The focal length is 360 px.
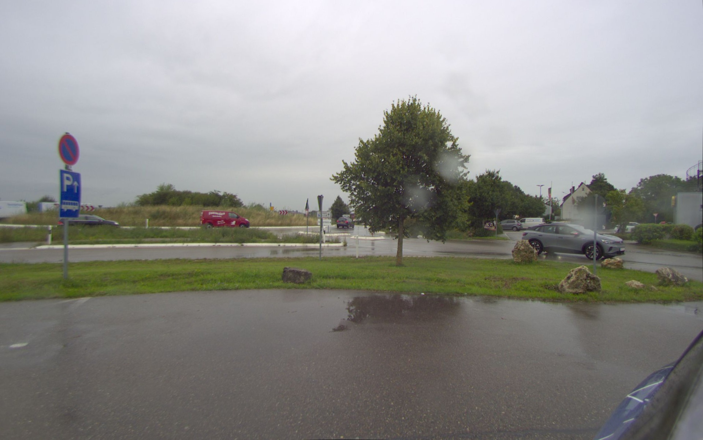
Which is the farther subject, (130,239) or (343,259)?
(130,239)

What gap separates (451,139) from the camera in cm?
1400

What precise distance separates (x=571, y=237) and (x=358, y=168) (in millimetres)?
12244

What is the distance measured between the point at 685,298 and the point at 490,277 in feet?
11.7

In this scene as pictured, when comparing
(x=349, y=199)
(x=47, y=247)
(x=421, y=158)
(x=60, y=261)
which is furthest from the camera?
(x=47, y=247)

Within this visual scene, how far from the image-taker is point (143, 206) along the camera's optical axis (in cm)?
5089

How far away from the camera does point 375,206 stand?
12.8m

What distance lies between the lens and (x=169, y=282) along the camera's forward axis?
736 cm

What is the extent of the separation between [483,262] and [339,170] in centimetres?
720

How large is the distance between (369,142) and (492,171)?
28.4 meters

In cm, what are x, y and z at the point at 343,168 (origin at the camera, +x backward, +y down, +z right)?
(-1290, -161, -10)

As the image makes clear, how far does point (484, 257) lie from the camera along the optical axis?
54.0 feet

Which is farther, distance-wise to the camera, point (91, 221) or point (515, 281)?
point (91, 221)

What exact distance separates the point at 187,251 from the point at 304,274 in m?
15.6

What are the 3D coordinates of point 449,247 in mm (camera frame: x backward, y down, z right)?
(-22856, 1927, 6477)

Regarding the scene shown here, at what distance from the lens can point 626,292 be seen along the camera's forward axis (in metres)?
7.61

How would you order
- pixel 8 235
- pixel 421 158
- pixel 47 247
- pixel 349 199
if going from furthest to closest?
pixel 8 235, pixel 47 247, pixel 349 199, pixel 421 158

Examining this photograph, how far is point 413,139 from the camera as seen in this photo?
11405 mm

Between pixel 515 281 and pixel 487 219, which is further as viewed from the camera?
pixel 487 219

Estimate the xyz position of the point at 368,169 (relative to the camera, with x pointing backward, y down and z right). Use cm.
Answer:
(-1231, -150, 73)

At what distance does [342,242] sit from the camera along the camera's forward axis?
25.2 meters

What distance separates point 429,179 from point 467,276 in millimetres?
4104

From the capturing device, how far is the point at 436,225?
13.9 metres
